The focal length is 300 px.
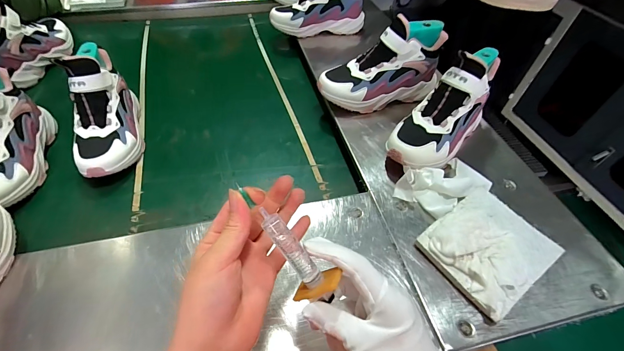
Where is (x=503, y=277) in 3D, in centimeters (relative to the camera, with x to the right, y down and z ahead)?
(23.7, 12.7, 38.5)

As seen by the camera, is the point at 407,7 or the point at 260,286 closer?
the point at 260,286

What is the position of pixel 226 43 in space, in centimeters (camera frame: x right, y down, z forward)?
(-31.1, -47.6, 108.1)

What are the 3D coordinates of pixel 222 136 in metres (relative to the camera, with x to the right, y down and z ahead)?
(-0.183, -0.078, 0.606)

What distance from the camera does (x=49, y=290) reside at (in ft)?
1.351

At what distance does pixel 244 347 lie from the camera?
219 mm

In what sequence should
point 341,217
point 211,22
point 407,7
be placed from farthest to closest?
point 407,7 > point 211,22 > point 341,217

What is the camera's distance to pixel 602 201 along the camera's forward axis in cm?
142.3

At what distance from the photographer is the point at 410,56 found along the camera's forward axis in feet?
1.867

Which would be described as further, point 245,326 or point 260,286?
point 260,286

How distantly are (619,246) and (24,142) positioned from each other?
210.5 cm

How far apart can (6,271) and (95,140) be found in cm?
22.3

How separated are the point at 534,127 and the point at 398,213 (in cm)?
158.0

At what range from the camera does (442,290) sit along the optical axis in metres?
0.394

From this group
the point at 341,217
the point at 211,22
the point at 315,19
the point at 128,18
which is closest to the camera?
the point at 341,217

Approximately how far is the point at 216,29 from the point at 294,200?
97.4 cm

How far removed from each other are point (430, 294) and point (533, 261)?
5.89 inches

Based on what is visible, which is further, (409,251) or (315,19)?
(315,19)

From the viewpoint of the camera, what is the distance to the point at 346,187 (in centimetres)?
53.1

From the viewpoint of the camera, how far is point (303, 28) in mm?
782

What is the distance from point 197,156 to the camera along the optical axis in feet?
1.852

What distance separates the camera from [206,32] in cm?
103.9

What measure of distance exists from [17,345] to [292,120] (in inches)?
21.60
